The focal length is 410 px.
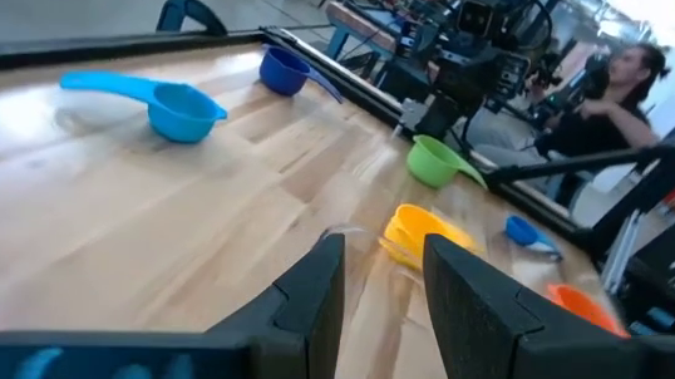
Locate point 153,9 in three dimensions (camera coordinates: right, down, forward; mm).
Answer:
(-1350, -1326, 2998)

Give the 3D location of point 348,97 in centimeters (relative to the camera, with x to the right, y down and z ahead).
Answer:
(2.1, -17.3, 76.1)

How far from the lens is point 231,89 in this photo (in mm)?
552

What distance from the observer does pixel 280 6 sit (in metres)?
4.91

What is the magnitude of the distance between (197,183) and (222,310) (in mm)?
133

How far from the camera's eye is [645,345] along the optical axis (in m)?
0.04

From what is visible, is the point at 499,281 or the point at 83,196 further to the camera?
the point at 83,196

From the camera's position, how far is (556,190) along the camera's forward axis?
2.18 meters

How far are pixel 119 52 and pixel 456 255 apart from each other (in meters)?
0.50

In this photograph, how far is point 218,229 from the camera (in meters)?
0.34

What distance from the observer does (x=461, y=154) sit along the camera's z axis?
74.7 cm

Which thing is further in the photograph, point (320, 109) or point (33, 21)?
point (33, 21)

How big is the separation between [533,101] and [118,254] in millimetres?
2042

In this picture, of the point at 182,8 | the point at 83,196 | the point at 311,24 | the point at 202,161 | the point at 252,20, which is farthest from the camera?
the point at 311,24

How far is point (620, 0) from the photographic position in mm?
3964

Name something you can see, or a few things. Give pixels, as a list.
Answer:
- seated person (607, 85)

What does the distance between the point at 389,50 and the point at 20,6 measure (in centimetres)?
195.7

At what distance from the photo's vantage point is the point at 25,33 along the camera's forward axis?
197.6 centimetres
